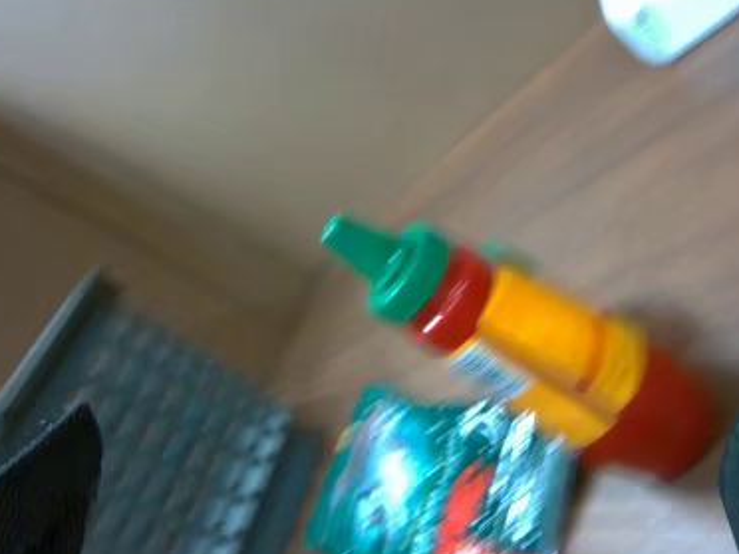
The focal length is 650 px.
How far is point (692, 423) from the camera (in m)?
0.263
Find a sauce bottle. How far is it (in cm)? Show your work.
Location: (561, 358)
Endpoints: (483, 386), (551, 288)
Apparent size = sqrt((551 - 483)^2 + (386 - 288)^2) = 119 px
Actual size ≈ 4.7 cm
Depth = focal length * actual size / apparent size = 650 * 4.7 / 119 = 25.7 cm
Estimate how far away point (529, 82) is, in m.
0.707
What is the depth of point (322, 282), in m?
1.041
